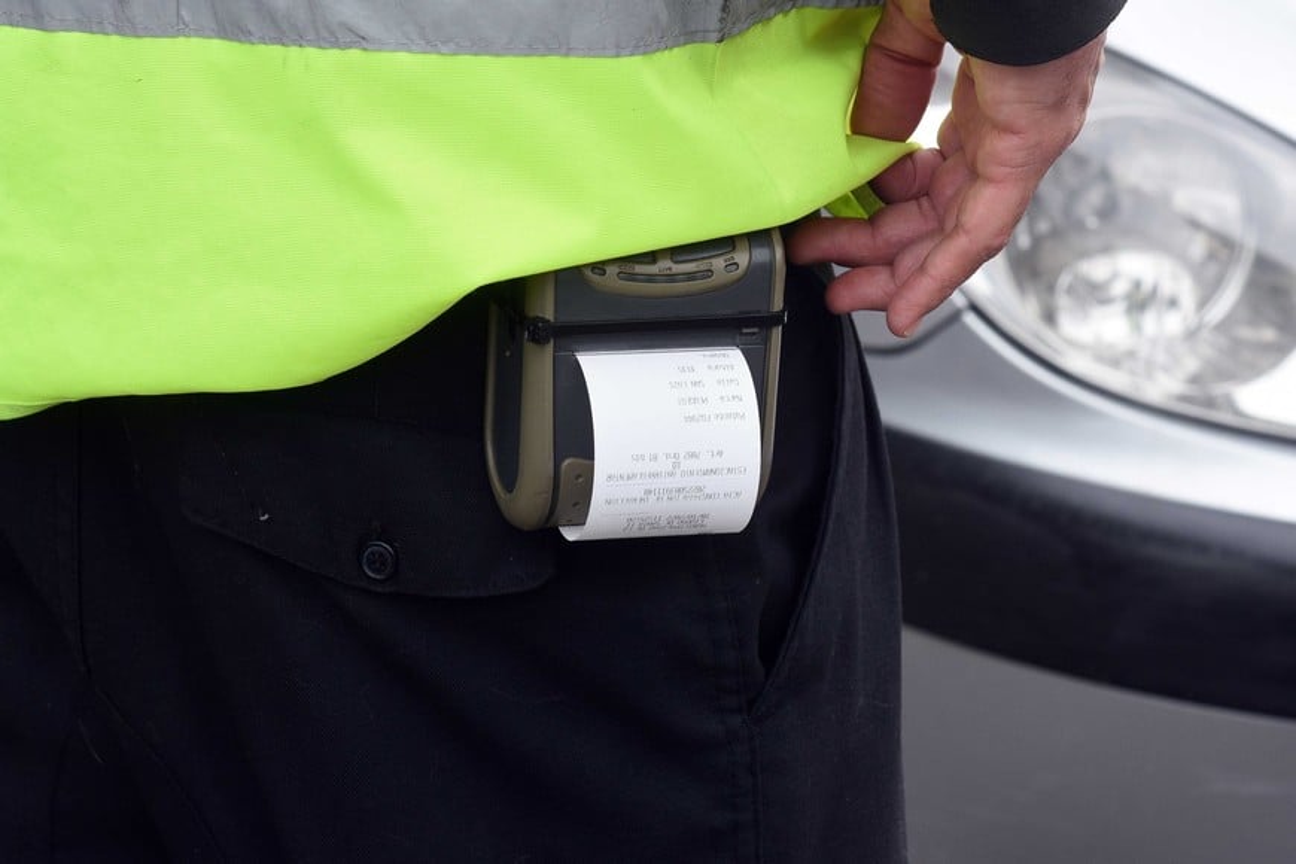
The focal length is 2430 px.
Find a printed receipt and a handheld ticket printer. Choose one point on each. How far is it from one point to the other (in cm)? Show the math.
Printed receipt: pixel (671, 444), depth ≈ 99.5 cm
Handheld ticket printer: pixel (617, 325), depth ≈ 99.5 cm
Difference in the image plane ≈ 5.3 cm
Depth difference = 99.5 - 99.5 = 0.0 cm
Straight-line distance = sqrt(difference in the image plane^2 + depth difference^2) = sqrt(5.3^2 + 0.0^2) = 5.3 cm
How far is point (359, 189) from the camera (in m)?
0.928
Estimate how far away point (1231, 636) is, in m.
1.467
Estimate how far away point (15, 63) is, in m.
0.901
